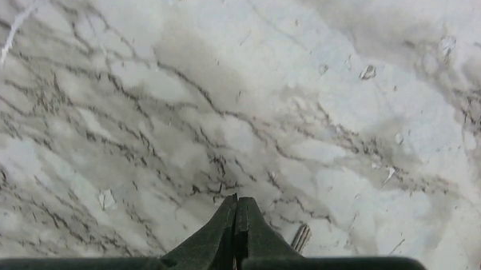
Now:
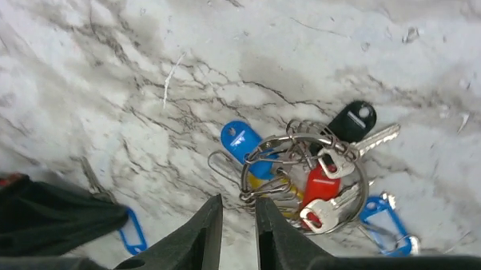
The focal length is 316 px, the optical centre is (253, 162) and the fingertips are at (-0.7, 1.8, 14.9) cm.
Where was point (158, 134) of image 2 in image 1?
out of view
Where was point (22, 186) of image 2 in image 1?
out of view
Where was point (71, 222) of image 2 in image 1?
out of view
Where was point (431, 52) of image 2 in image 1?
[381, 97]
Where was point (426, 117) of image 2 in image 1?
[359, 164]
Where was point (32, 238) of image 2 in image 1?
out of view
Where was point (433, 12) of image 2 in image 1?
[393, 56]
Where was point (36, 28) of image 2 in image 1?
out of view
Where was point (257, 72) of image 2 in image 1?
[183, 56]
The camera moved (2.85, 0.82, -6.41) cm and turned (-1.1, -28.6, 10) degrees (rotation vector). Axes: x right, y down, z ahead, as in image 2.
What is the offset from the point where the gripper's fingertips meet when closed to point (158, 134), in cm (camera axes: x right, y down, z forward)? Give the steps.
In image 1: out of view, so can't triangulate
Depth ≈ 23.6 cm
Right of the camera = (x − centre x) × depth ÷ focal length = (158 − 253) × 23.6 ÷ 316 = -7.1 cm
Down from the camera = (y − centre y) × depth ÷ focal length = (134 − 162) × 23.6 ÷ 316 = -2.1 cm
From the fingertips = (right, down, depth) − fingertips = (-7.1, -2.1, 23.6) − (-0.7, 1.8, 14.9) = (-6.4, -3.9, 8.7) cm
Would the fingertips close on that exact spot? no
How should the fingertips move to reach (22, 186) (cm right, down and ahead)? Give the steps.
In image 1: out of view, so can't triangulate
Depth ≈ 24.3 cm
Right of the camera ≈ -18.0 cm
Down from the camera ≈ 1.9 cm
From the fingertips = (right, down, depth) − fingertips = (-18.0, 1.9, 24.3) − (-0.7, 1.8, 14.9) = (-17.3, 0.1, 9.4) cm
Would the fingertips close on that exact spot? no
